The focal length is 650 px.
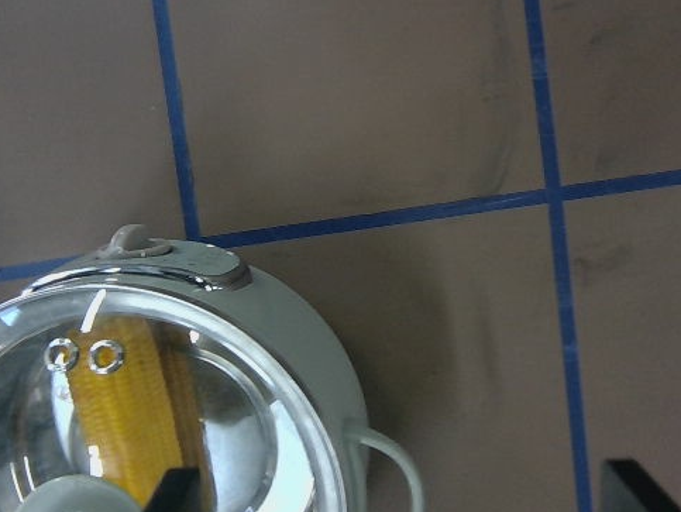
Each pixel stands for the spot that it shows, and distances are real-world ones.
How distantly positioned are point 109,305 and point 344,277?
0.165 m

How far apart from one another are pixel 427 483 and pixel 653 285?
0.664ft

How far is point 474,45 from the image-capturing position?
41.8cm

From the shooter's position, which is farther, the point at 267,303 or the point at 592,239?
the point at 592,239

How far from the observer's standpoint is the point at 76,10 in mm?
436

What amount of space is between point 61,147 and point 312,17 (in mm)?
193

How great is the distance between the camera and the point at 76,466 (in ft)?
1.377

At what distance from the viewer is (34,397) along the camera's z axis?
0.410 m

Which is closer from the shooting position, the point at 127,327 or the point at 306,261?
the point at 127,327

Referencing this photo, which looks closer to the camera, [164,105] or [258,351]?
[258,351]

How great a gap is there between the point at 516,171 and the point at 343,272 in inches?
5.25

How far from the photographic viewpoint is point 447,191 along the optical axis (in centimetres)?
43.0

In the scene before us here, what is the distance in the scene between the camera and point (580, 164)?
42.1 centimetres

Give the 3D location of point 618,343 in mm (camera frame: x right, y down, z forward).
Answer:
(185, 58, 433)

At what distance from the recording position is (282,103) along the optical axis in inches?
17.04

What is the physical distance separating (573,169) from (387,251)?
13.3 centimetres

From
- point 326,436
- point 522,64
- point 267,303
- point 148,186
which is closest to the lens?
point 326,436

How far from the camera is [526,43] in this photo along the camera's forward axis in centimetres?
41.5

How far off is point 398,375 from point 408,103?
184mm

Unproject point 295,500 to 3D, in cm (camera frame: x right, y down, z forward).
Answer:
(-2.8, 15.1, 41.0)

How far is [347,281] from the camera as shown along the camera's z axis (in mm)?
443

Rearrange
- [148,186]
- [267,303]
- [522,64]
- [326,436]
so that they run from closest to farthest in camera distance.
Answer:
[326,436]
[267,303]
[522,64]
[148,186]

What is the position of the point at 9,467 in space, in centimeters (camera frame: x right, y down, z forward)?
(-20.1, 12.8, 40.3)
